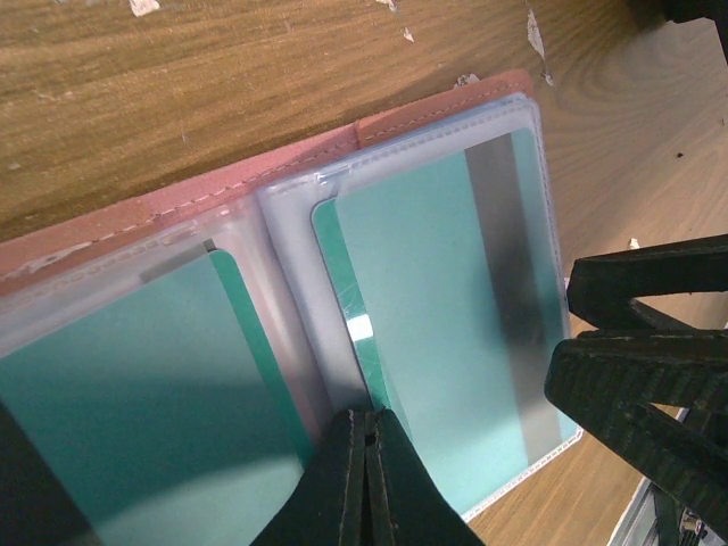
In this photo, of the spot at [704, 231] and the spot at [242, 168], the more distant one is the spot at [704, 231].
In this image, the depth of the spot at [167, 33] is roughly 6.8 centimeters.
Measured from the camera, the spot at [98, 130] is 6.4 centimeters away.
The estimated depth of the spot at [378, 172] from the camera is 8.3 centimeters.
